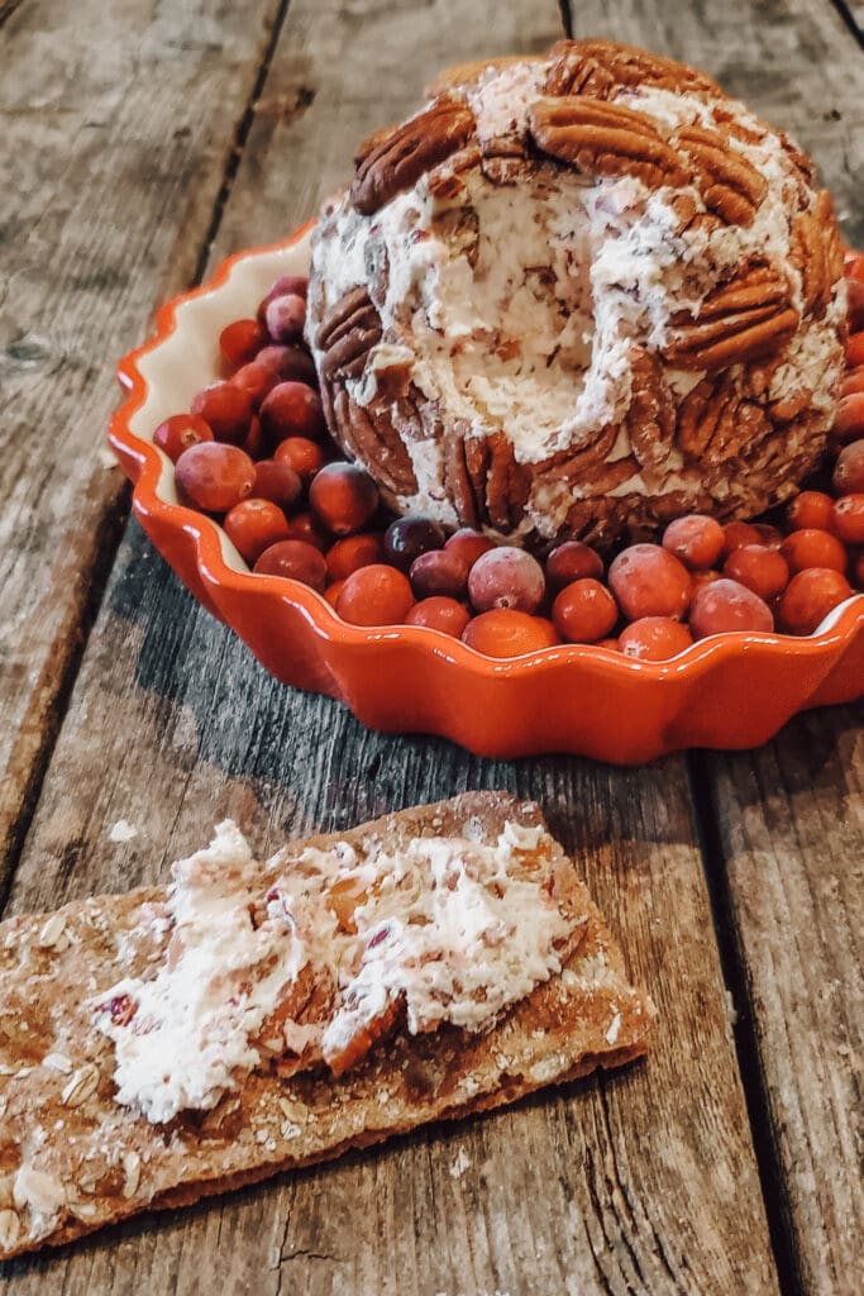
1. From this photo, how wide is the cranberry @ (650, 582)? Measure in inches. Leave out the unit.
0.6
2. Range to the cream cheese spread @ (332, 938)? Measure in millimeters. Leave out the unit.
244
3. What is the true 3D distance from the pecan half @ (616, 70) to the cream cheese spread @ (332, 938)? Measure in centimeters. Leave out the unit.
16.7
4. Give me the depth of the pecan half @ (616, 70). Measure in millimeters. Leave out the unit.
268
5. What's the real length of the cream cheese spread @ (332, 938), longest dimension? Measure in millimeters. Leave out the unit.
80
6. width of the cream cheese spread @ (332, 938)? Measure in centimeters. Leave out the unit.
3.4
